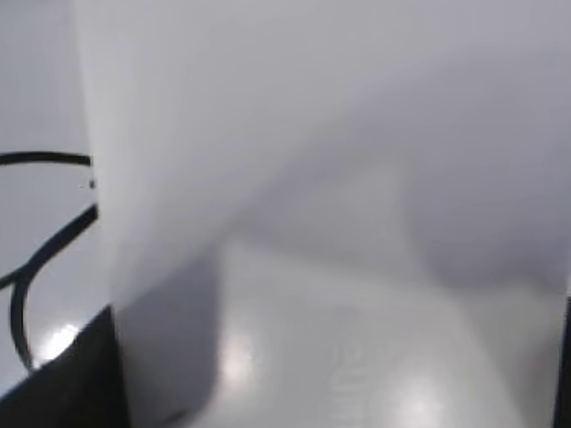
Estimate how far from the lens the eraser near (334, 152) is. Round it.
9 centimeters
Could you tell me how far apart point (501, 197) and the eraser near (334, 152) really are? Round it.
2 centimeters
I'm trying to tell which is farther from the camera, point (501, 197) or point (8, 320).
Point (8, 320)
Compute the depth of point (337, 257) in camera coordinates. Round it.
10 centimeters
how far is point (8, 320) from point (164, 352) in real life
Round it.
4 centimeters
